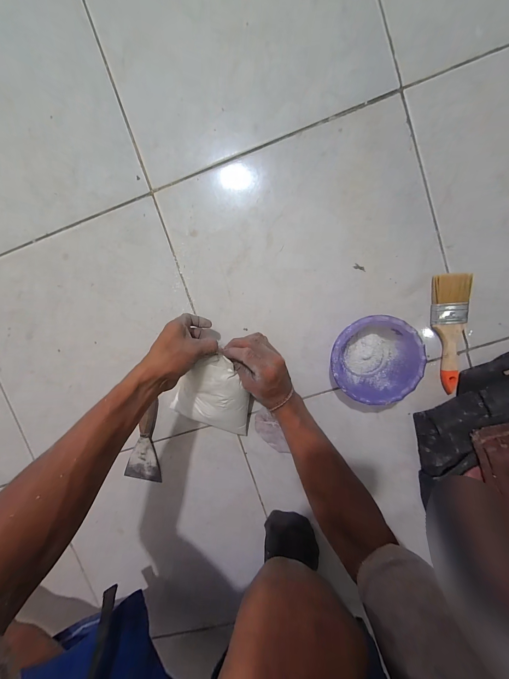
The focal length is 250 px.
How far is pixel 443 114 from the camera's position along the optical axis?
1.189ft

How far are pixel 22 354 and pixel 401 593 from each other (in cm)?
65.1

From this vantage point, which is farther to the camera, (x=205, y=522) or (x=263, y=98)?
(x=205, y=522)

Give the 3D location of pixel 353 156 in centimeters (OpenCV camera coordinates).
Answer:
(14.9, -27.6, 37.7)

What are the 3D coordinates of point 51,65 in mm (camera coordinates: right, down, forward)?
(-320, -432, 394)

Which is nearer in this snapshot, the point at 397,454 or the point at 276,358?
the point at 276,358

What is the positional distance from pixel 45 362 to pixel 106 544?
0.37m

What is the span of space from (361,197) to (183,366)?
1.193 feet

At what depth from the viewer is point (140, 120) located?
39.2 cm

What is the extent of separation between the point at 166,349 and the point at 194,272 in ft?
0.56

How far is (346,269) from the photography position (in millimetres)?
401

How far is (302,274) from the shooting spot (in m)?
0.41

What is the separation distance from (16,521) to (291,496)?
1.287 feet

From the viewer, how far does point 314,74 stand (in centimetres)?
36.9

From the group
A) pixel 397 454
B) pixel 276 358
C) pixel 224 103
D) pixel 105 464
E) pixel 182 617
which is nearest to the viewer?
pixel 105 464

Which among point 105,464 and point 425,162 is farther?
point 425,162

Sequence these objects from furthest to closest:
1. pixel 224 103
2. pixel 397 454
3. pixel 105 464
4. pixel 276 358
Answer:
1. pixel 397 454
2. pixel 224 103
3. pixel 276 358
4. pixel 105 464

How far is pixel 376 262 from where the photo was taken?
396 mm

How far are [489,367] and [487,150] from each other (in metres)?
0.32

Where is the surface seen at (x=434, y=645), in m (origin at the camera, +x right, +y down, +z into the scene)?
(0.146, 0.249, 0.204)

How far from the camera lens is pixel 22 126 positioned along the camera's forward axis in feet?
1.34

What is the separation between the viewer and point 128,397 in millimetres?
276

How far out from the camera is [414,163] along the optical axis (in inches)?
14.73
